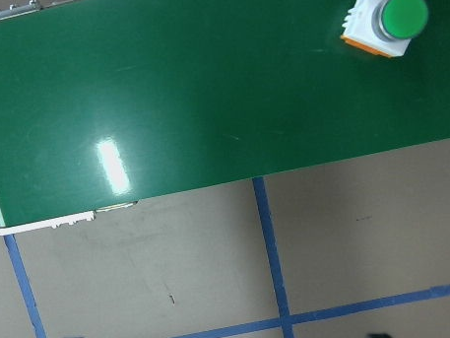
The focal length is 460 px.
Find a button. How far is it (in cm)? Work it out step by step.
Location: (388, 22)
Edges: (384, 4), (425, 25)
Apparent span = √((425 − 384)² + (25 − 4)²) = 46 px
Real span ≈ 2.9 cm
Distance from the camera = focal length × real span / apparent span = 460 × 2.9 / 46 = 29.0 cm
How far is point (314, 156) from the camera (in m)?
0.336
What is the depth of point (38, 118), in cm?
34.0
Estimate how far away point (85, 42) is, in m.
0.328
